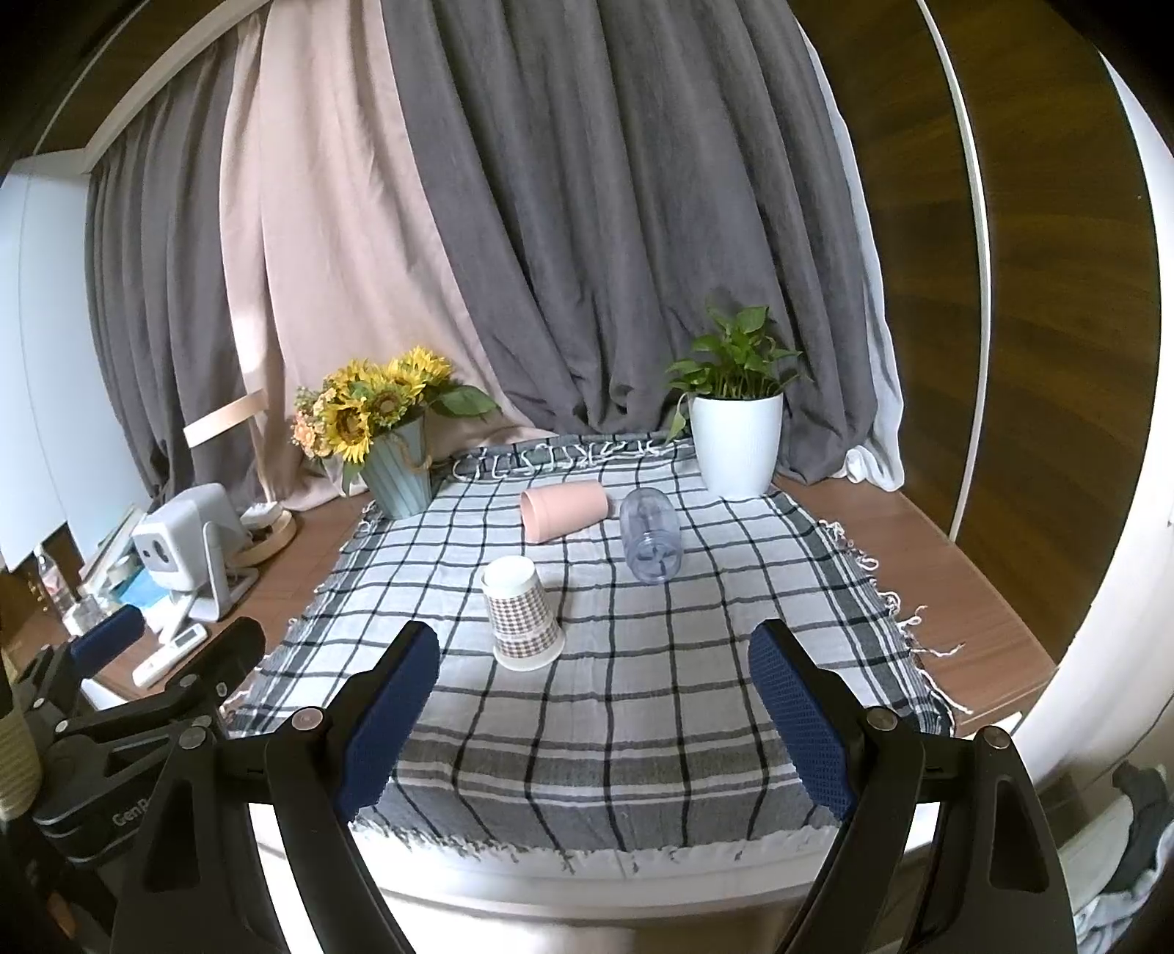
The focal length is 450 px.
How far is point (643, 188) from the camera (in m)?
0.614
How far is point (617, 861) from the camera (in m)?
0.305
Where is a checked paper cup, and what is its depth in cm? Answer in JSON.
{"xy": [527, 634], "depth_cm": 39.5}
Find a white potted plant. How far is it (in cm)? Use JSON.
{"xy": [731, 389], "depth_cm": 60.9}
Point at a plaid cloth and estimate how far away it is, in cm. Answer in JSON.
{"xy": [646, 740], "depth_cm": 32.2}
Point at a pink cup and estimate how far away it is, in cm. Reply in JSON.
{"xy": [560, 508], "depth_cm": 58.9}
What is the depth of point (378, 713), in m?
0.081
